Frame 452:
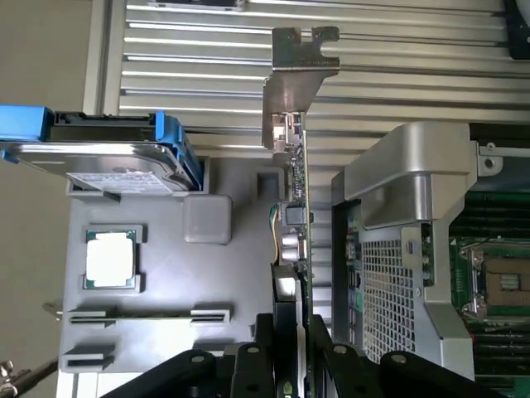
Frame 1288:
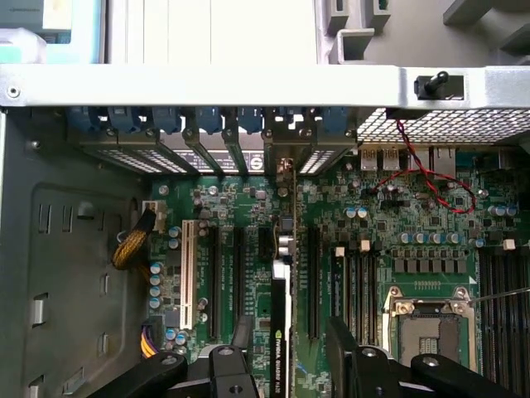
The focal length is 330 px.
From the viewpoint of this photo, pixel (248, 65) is 12.7 centimeters away.
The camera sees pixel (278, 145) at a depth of 17.0 centimeters.
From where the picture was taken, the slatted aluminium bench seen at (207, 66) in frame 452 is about 35.8 centimeters away.
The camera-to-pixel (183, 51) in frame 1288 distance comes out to 30.3 centimeters.
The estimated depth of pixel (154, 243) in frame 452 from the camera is 32.0 centimeters.
